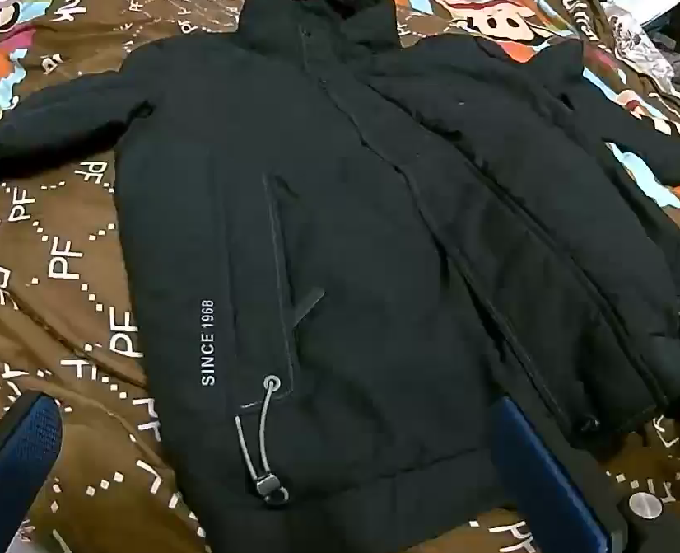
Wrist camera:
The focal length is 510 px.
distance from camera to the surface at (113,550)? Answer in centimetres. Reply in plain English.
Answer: The distance from the camera to the surface at (113,550) is 17.5 centimeters.
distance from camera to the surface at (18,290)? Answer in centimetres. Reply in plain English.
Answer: The distance from the camera to the surface at (18,290) is 28.6 centimeters.
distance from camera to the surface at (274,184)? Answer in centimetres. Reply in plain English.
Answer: The distance from the camera to the surface at (274,184) is 32.6 centimeters.
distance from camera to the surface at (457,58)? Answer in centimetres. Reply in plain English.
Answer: The distance from the camera to the surface at (457,58) is 56.4 centimeters.
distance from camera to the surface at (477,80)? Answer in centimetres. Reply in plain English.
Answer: The distance from the camera to the surface at (477,80) is 53.3 centimeters.
